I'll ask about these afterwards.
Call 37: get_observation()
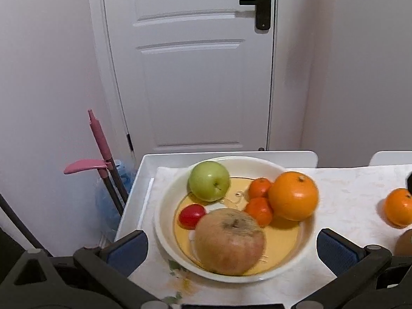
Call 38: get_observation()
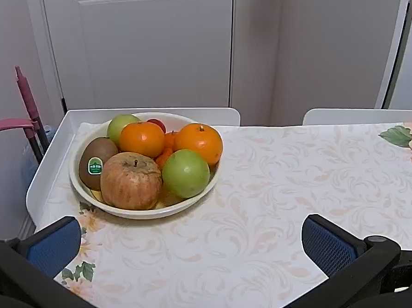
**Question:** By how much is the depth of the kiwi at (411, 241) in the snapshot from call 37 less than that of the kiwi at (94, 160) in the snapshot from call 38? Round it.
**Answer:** 15cm.

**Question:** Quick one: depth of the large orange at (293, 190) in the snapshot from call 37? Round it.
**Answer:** 28cm.

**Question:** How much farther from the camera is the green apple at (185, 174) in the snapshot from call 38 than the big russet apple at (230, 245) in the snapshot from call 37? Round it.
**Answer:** 13cm.

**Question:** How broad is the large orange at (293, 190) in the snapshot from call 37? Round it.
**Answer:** 6cm.

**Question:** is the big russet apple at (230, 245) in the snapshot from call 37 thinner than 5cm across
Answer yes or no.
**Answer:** No.

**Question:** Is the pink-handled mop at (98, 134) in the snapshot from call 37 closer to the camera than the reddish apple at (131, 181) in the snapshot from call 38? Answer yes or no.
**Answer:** No.

